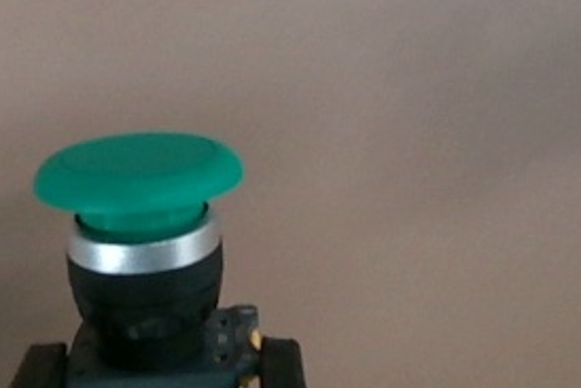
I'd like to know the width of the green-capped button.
3.6 centimetres
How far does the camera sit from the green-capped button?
14.7 centimetres
